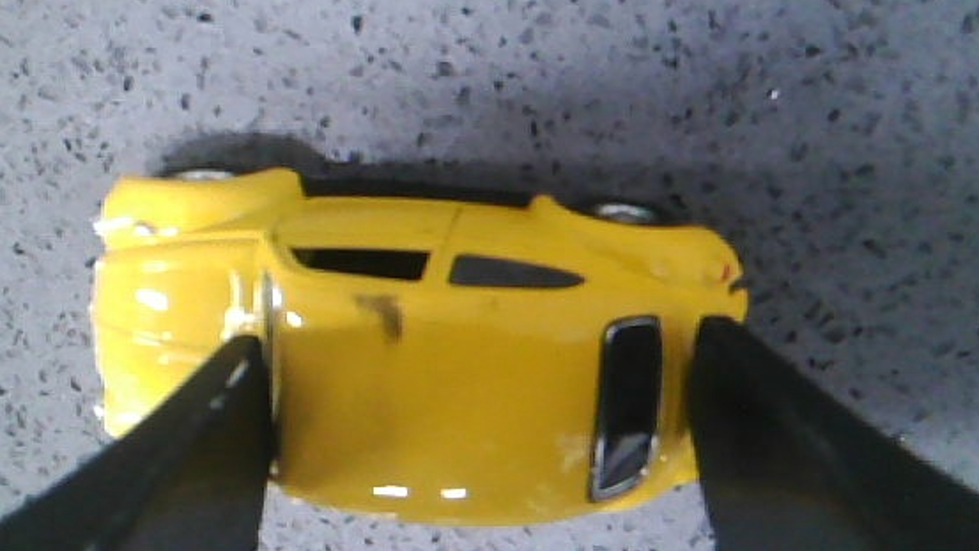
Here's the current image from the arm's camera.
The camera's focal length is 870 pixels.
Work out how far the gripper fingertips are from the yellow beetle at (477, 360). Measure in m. 0.010 m
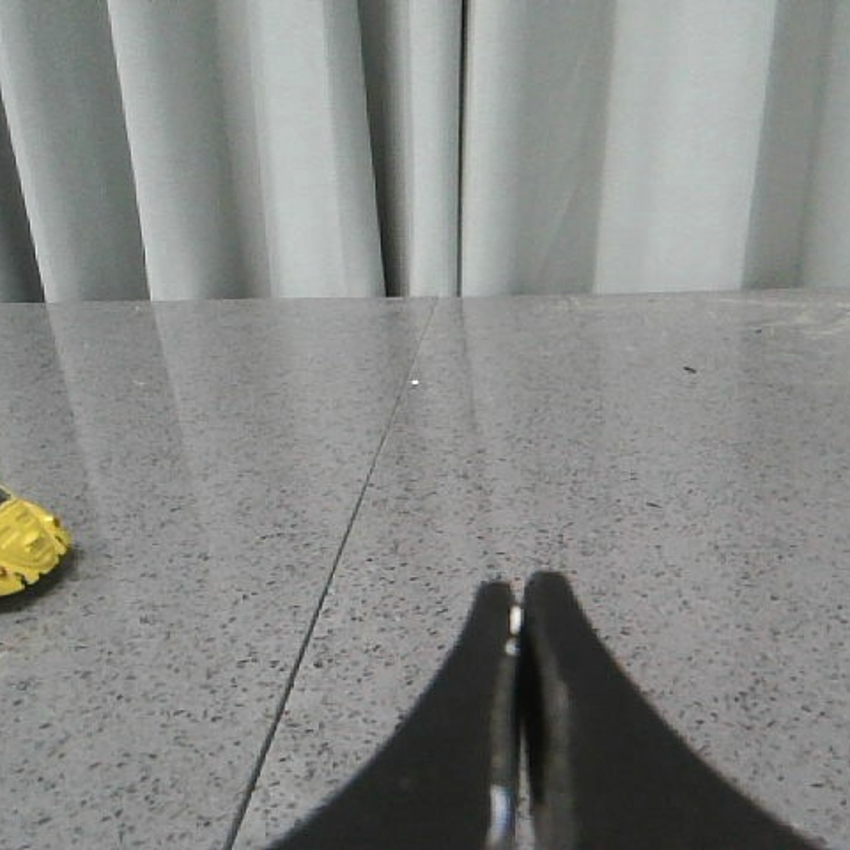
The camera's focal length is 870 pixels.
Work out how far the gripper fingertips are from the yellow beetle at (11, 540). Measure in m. 0.259 m
